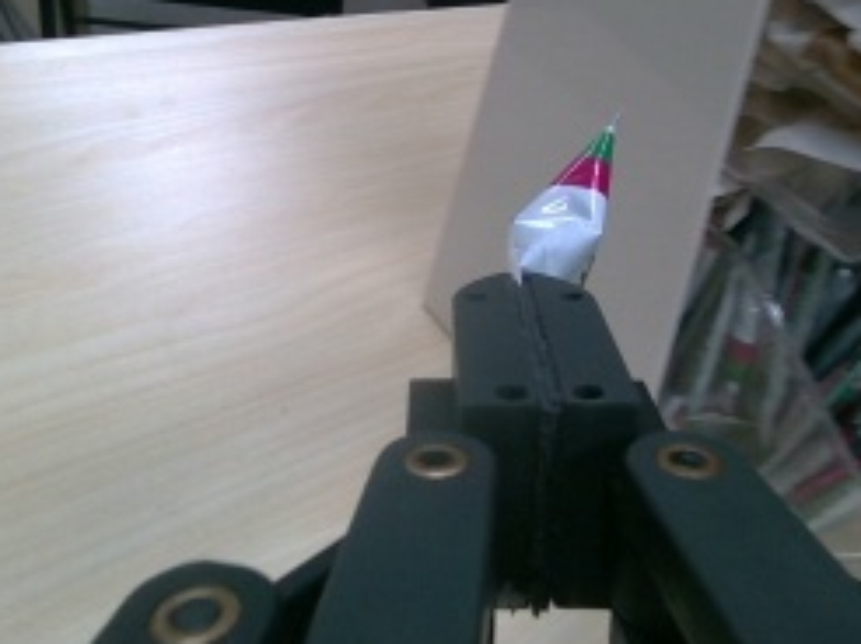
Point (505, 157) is 0.090 meters above the table.
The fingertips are 0.149 meters off the table.
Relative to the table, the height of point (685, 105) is 0.144 meters.
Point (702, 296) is 0.094 meters above the table.
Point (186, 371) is 0.000 meters above the table.
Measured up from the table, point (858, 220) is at 0.142 meters.
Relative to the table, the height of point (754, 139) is 0.143 meters.
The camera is 0.225 meters above the table.
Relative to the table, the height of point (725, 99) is 0.152 meters.
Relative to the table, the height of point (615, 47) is 0.146 meters.
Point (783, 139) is 0.148 meters above the table.
